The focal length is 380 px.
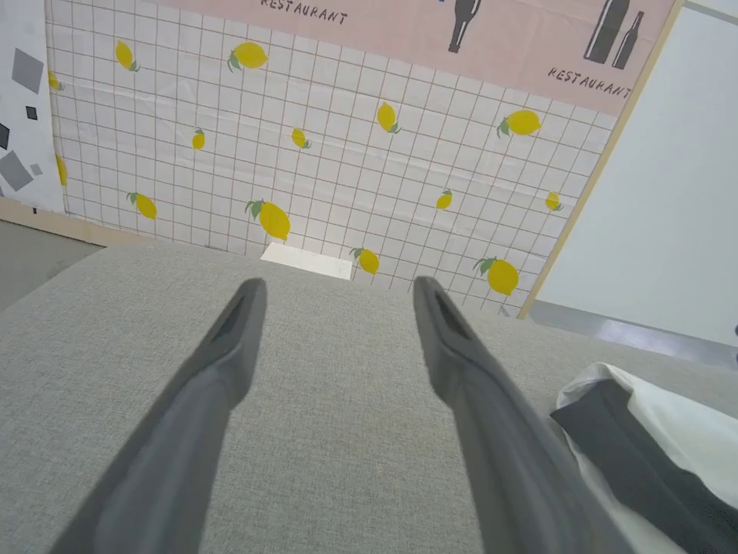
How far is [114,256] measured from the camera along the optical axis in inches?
15.40

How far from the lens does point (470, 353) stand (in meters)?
0.104

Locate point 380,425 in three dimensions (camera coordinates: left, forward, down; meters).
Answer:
(-0.007, 0.275, 0.106)

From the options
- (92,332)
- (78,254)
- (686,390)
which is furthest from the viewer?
(78,254)

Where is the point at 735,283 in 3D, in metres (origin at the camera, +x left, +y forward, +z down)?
(-1.090, 1.203, 0.019)

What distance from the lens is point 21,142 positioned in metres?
0.848

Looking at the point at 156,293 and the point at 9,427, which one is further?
the point at 156,293

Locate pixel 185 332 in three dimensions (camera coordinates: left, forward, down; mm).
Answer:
(156, 307, 47)

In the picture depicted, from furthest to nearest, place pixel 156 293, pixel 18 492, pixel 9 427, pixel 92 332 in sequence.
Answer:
pixel 156 293 > pixel 92 332 > pixel 9 427 > pixel 18 492

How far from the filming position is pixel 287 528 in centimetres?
20.1

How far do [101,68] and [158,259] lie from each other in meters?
0.688

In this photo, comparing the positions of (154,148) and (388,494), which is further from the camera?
(154,148)

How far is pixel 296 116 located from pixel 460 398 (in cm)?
84.2

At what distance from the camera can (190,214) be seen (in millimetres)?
942

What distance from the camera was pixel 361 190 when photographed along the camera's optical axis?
902 millimetres

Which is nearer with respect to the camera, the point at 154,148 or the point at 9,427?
the point at 9,427

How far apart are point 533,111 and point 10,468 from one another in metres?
0.954

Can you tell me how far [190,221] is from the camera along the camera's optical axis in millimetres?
953

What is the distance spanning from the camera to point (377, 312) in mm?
412

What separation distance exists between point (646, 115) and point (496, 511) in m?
1.206

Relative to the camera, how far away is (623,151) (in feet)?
3.344

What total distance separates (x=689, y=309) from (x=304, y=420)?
1.422 meters
